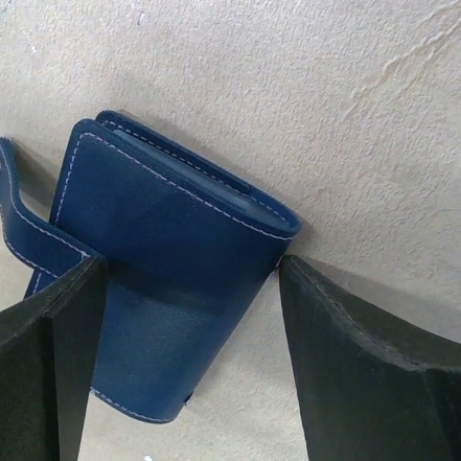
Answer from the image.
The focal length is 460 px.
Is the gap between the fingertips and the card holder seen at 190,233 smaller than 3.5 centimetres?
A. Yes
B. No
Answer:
A.
